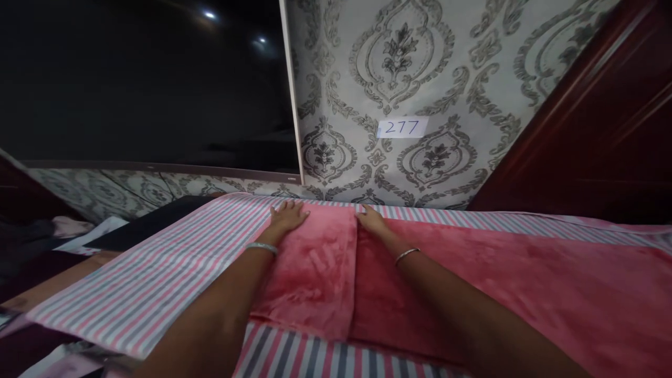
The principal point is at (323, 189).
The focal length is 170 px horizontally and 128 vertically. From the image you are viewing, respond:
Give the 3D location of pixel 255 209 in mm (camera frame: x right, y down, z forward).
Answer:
(-251, 99, 619)

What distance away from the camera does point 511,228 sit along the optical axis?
0.524 meters

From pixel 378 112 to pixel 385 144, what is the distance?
117 millimetres

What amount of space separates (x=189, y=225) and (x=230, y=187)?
275 mm

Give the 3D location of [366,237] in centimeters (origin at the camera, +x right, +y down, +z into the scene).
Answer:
(11.6, 17.1, 45.3)

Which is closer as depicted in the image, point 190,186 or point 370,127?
point 370,127

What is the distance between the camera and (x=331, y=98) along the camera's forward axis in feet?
1.525

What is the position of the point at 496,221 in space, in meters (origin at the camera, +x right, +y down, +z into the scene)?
(0.562, 0.137, 0.552)

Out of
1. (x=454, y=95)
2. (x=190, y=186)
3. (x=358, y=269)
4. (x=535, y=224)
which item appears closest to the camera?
(x=358, y=269)

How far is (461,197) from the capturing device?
2.008ft

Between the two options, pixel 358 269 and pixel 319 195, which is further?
pixel 319 195

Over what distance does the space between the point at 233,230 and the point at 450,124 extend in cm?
73.7

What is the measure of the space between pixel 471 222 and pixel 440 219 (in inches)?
3.57

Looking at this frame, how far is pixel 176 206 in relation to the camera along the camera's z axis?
753mm

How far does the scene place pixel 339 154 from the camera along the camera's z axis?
56.9 cm

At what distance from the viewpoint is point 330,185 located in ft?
2.165

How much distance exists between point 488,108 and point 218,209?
906 mm

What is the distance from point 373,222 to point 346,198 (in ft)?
0.958

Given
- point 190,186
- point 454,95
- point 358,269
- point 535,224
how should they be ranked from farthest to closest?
point 190,186 → point 535,224 → point 454,95 → point 358,269

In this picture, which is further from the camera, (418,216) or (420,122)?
(418,216)

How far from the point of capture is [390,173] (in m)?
0.588

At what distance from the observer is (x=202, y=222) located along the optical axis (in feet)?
1.840

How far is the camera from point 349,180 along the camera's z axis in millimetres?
631
